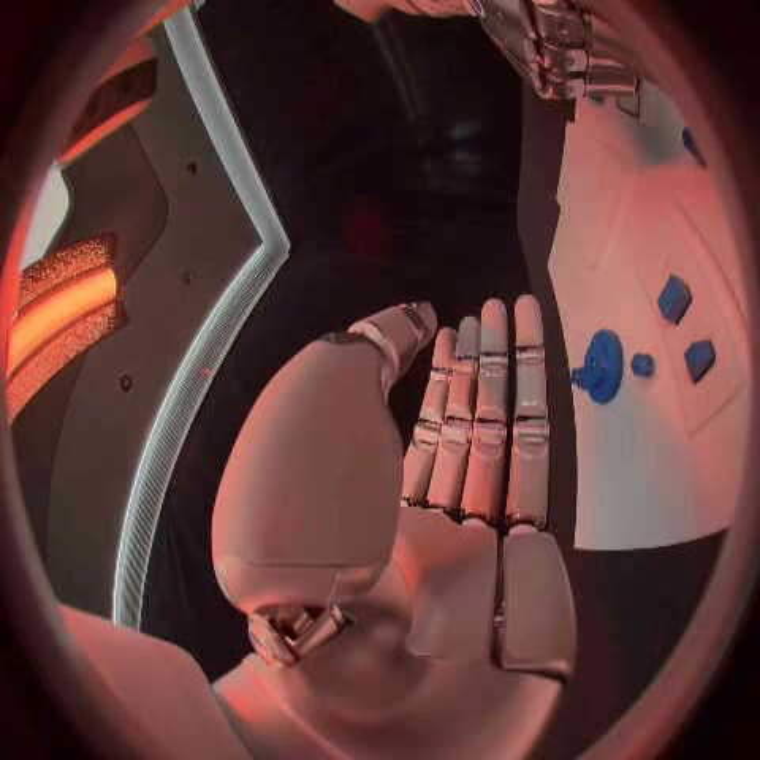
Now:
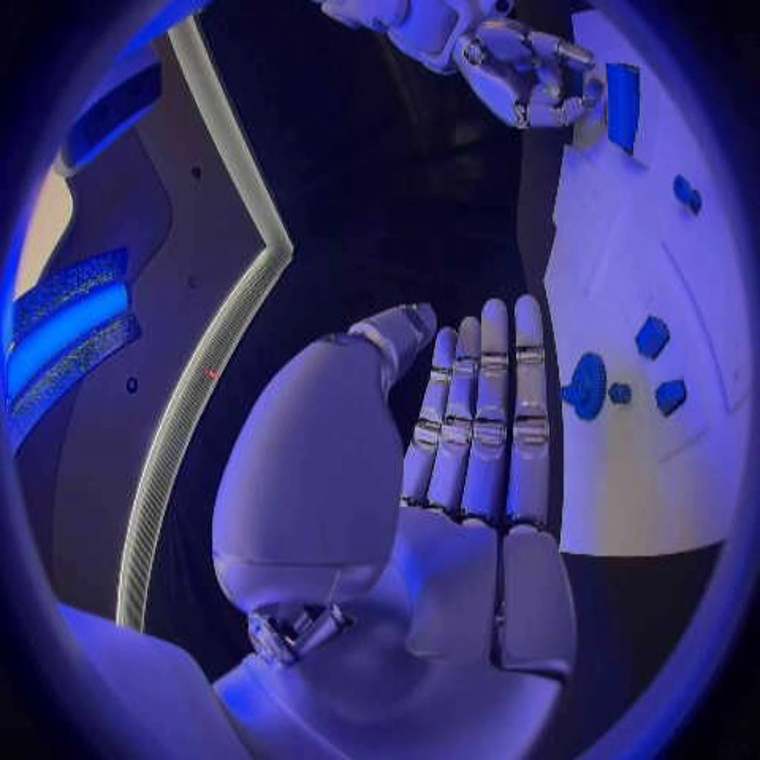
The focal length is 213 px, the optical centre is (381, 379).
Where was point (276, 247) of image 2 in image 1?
[273, 245]
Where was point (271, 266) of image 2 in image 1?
[267, 264]
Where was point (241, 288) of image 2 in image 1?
[238, 286]
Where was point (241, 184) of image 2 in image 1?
[239, 181]
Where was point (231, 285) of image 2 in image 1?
[228, 283]
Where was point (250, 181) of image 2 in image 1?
[248, 178]
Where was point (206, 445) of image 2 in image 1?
[201, 445]
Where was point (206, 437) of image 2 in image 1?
[201, 437]
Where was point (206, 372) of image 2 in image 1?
[202, 370]
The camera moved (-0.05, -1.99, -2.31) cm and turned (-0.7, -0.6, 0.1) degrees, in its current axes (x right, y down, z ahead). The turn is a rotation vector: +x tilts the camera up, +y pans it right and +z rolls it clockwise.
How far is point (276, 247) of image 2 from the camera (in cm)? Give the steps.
Match in image 1: (273, 245)
Lens distortion: too large to triangulate
Depth ≈ 148.1 cm
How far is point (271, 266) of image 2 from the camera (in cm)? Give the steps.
Match in image 1: (267, 264)
Lens distortion: too large to triangulate
Depth ≈ 148.4 cm
